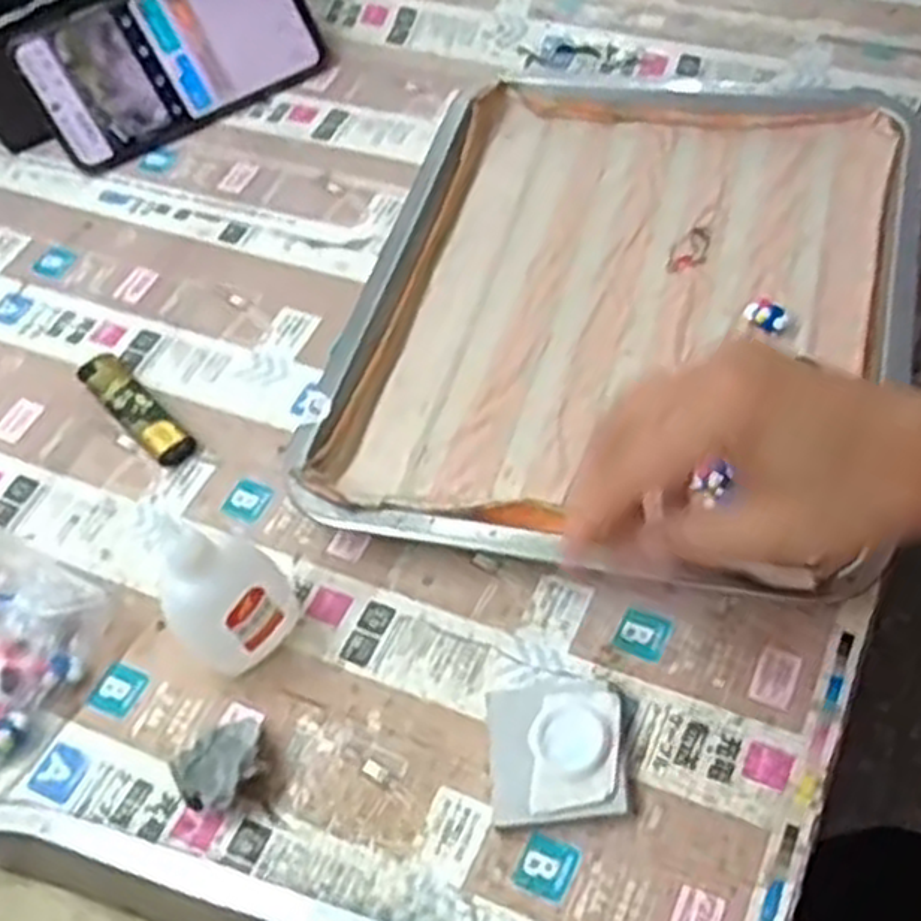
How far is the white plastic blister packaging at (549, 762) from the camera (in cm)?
37.8
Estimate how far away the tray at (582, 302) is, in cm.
49.9
